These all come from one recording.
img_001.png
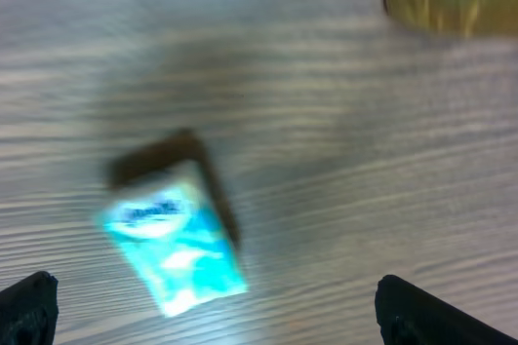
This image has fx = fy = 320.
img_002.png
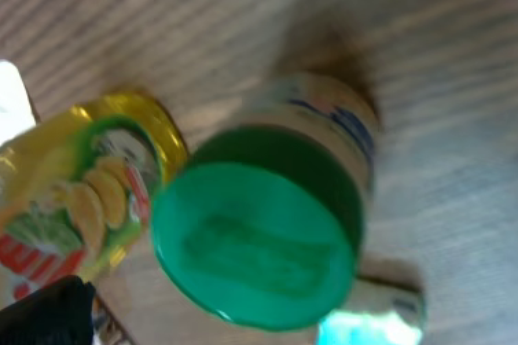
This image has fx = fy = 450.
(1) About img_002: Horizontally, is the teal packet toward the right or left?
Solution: right
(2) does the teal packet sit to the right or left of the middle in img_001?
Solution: left
